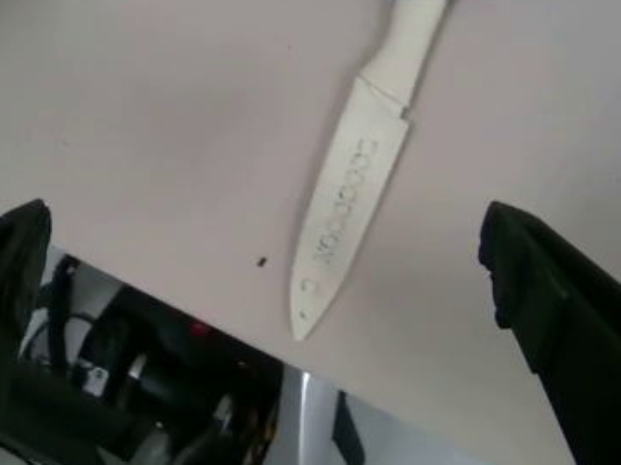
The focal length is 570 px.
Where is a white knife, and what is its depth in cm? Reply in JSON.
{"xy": [373, 125], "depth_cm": 24.2}
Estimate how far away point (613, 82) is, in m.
0.222
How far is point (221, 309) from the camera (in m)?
0.271
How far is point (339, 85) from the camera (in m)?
0.247
